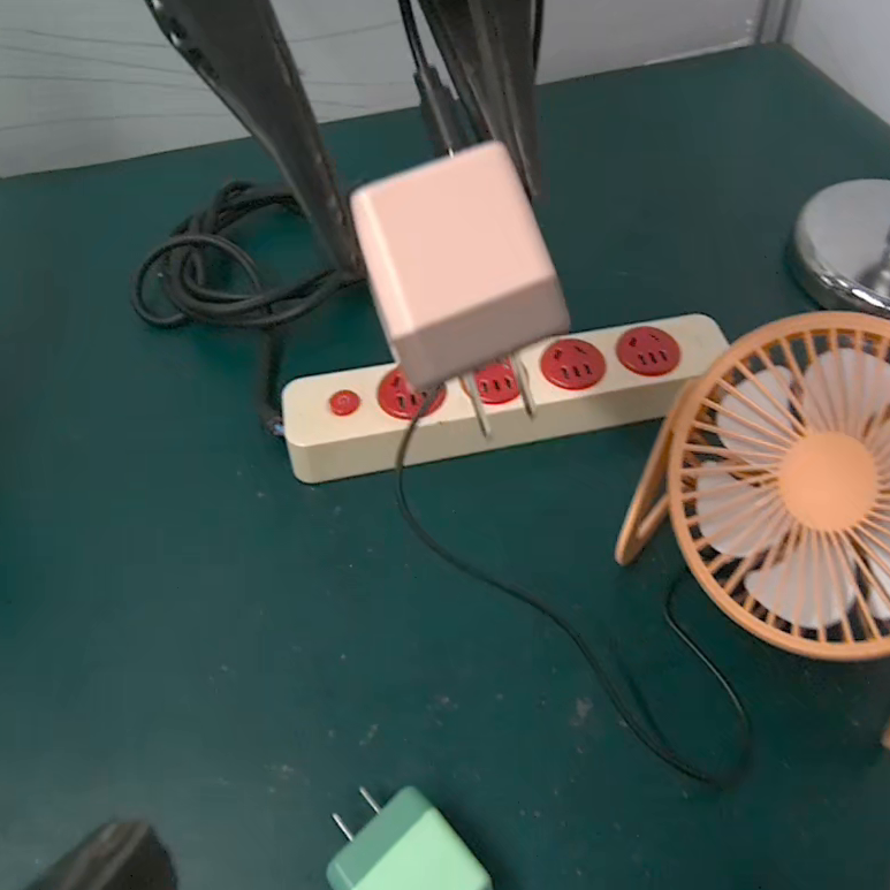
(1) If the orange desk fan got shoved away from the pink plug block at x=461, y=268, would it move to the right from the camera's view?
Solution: yes
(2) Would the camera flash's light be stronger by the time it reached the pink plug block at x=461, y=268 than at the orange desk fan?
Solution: yes
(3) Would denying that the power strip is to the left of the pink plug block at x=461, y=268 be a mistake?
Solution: no
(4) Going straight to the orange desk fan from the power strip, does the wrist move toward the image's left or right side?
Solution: right
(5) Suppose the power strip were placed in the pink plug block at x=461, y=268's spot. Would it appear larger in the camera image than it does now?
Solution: yes
